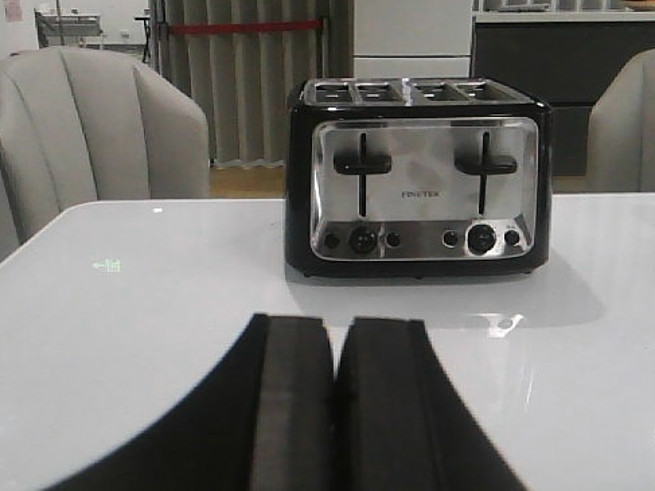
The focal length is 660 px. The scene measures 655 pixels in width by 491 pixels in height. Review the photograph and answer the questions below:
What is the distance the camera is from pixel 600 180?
1.661 m

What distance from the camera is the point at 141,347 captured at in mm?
547

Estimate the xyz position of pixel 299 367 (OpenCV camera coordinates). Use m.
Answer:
(-0.004, 0.018, 0.101)

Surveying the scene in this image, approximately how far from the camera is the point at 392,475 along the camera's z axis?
0.077m

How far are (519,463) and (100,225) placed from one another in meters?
0.616

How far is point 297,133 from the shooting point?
0.607m

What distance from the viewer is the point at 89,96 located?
150.6 centimetres

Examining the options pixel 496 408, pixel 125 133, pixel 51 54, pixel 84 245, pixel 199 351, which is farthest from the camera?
pixel 125 133

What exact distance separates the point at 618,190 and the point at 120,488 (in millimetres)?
1781

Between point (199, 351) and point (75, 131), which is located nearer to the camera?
point (199, 351)

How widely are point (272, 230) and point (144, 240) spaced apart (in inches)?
5.96

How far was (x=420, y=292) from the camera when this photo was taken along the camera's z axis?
0.639 m

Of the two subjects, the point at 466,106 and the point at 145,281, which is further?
the point at 145,281

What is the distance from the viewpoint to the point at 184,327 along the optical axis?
57.8cm

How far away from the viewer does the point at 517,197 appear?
625mm

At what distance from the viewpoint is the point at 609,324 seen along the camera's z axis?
1.875 feet

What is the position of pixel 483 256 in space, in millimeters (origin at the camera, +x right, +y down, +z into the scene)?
(151, 10, 637)

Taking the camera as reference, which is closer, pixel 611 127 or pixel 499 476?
pixel 499 476

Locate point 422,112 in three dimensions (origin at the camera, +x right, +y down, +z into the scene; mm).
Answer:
(88, -122, 599)

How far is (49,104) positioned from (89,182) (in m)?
0.196

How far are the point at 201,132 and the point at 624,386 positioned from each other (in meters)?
1.296

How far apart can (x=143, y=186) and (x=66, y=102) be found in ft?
0.852

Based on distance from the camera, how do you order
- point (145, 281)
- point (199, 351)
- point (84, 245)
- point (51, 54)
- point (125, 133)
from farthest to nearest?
1. point (125, 133)
2. point (51, 54)
3. point (84, 245)
4. point (145, 281)
5. point (199, 351)
